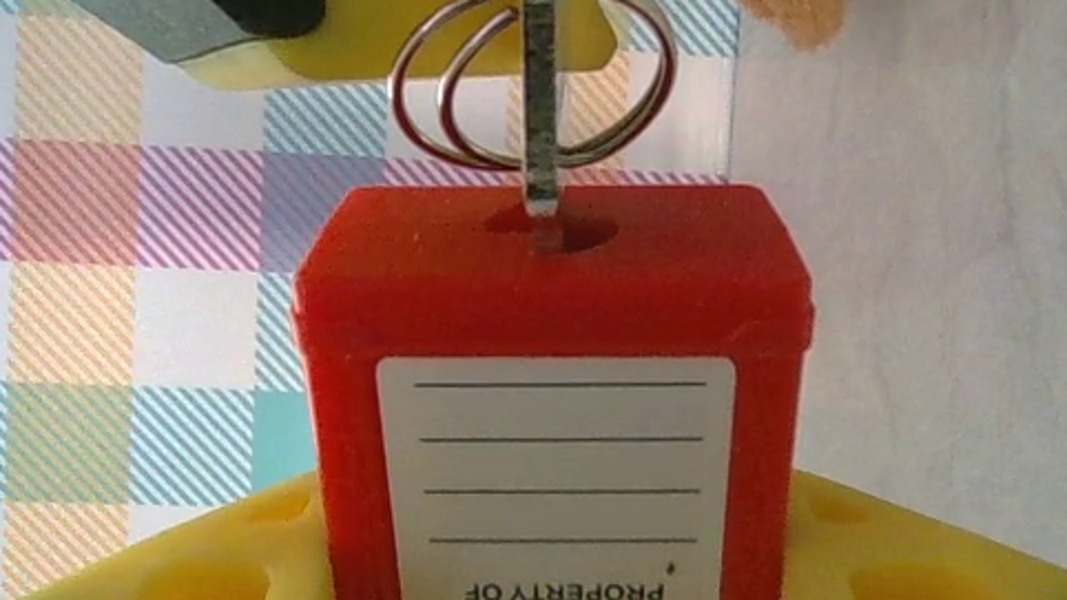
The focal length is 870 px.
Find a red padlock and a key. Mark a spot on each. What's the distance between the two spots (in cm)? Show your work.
Red padlock: pixel (554, 302), depth ≈ 6.2 cm
Key: pixel (545, 36), depth ≈ 6.6 cm
Difference across the image ≈ 2.0 cm
Depth difference = 6.6 - 6.2 = 0.4 cm
Distance = sqrt(difference across the image^2 + depth difference^2) = sqrt(2.0^2 + 0.4^2) = 2.0 cm
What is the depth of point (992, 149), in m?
0.309
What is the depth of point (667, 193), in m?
0.078
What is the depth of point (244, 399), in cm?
63.7
